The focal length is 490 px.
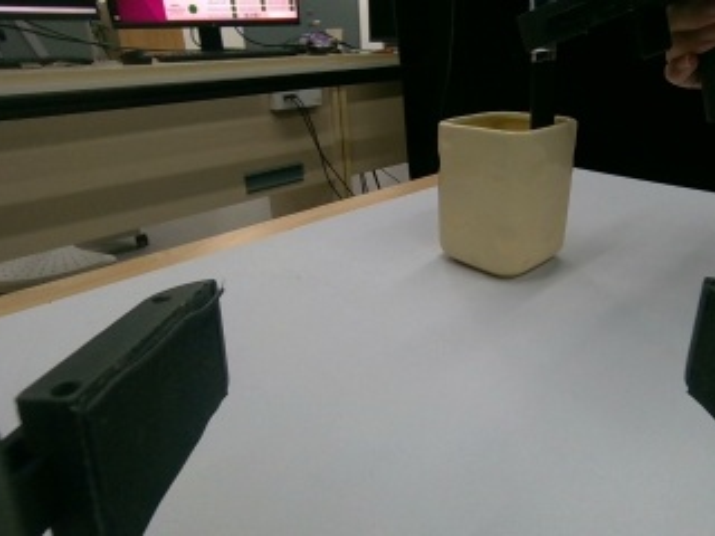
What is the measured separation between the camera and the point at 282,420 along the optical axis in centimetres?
23.5

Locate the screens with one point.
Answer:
(202,10)

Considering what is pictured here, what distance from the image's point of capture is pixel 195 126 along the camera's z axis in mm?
1381

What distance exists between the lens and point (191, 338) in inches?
3.21

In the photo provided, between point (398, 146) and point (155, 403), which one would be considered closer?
point (155, 403)

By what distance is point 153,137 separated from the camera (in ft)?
4.37

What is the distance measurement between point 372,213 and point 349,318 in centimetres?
21.4

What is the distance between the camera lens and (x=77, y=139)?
4.029 ft

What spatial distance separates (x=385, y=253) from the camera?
41.3cm

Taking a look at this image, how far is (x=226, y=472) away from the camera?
0.21m

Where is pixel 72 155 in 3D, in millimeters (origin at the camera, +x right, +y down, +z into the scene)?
(-689, -275, 1237)

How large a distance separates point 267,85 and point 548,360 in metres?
1.20

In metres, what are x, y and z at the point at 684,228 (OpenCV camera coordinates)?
(0.301, -0.036, 0.417)

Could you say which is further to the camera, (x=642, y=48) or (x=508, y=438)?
(x=642, y=48)

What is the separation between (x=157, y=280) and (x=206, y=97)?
2.948 feet

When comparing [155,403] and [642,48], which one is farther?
[642,48]

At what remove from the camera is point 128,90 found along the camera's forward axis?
101.6cm

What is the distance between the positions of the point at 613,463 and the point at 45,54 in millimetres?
2058
